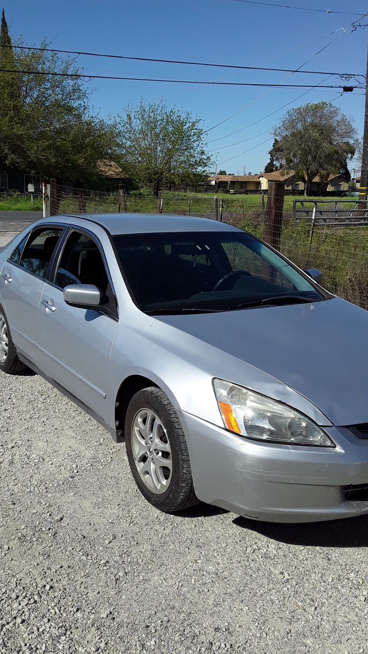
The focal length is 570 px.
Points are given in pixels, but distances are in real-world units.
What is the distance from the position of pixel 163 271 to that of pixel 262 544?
1.80 m

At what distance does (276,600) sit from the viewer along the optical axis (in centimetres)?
250

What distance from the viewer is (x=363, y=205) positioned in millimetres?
26109

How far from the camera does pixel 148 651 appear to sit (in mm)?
2191

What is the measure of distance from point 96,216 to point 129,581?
9.36 feet

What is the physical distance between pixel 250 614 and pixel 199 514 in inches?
32.1

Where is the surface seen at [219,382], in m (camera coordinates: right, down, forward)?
(0.17, 0.27, 2.73)

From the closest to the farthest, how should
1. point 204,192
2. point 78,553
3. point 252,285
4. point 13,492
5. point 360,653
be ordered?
1. point 360,653
2. point 78,553
3. point 13,492
4. point 252,285
5. point 204,192

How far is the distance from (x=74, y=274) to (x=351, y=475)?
8.29ft

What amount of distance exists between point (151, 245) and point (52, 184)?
49.4 ft

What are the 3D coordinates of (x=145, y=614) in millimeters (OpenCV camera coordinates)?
(-162, 1212, 2393)

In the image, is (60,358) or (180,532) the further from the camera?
(60,358)

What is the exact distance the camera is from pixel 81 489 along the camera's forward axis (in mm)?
3424

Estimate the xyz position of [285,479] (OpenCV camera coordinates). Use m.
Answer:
(0.45, 0.68, 2.54)

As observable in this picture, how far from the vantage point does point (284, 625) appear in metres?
2.35

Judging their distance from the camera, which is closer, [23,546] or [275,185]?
[23,546]

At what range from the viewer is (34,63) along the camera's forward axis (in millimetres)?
41625

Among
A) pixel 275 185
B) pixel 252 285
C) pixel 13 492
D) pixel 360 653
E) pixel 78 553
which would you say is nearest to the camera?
pixel 360 653

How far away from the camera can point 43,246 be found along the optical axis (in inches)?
192

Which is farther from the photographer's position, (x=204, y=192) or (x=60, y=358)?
(x=204, y=192)

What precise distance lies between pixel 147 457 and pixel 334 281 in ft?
18.4

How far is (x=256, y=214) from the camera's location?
12477 mm

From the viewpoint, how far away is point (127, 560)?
2760 mm
